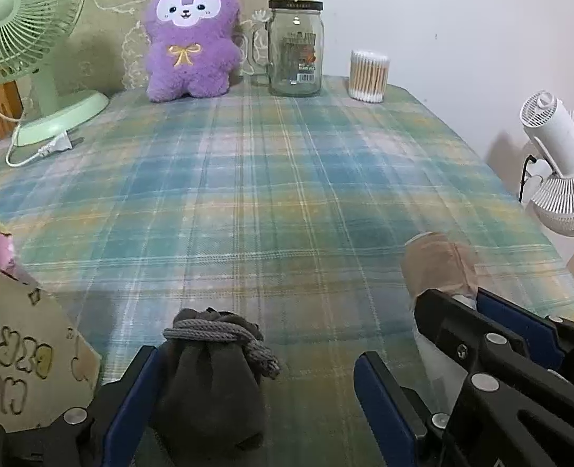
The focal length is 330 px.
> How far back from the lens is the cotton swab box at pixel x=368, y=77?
Somewhere near 41.2 cm.
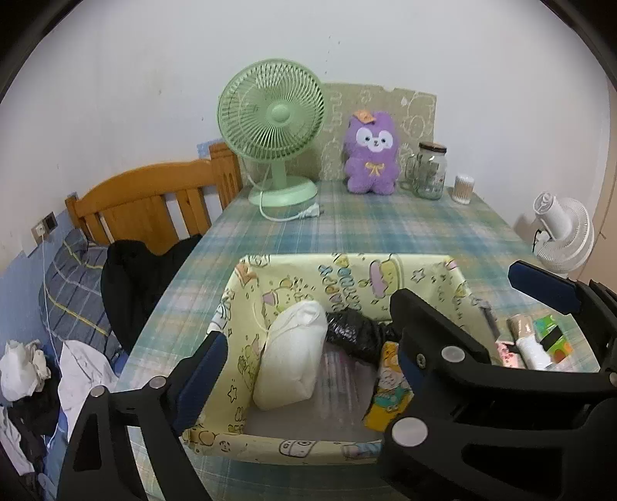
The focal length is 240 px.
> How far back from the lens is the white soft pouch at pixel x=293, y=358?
Somewhere near 16.3 cm.
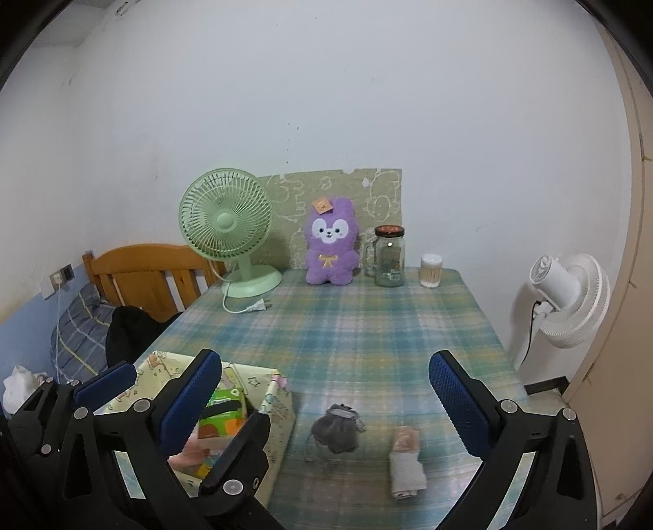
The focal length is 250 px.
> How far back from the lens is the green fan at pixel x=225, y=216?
Somewhere near 48.5 cm.
